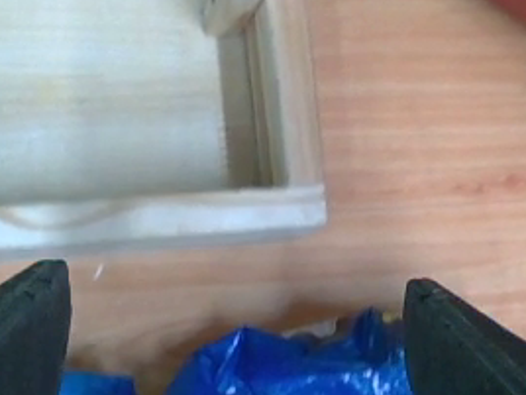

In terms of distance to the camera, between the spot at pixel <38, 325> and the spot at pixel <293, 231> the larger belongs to the spot at pixel <293, 231>.
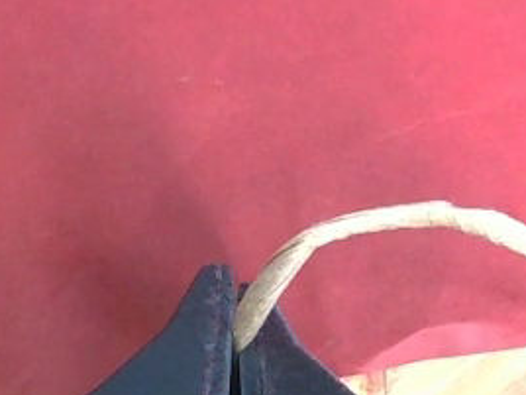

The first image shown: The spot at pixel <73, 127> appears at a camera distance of 33 cm.
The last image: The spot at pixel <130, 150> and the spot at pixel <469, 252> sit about 9 cm from each other.
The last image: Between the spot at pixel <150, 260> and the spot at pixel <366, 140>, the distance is 6 cm.
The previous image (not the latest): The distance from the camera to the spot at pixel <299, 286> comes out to 34 cm.
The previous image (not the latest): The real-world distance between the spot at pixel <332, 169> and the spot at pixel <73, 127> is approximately 12 cm.
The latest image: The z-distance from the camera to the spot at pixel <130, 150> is 19 cm.
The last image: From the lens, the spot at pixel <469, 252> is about 19 cm away.
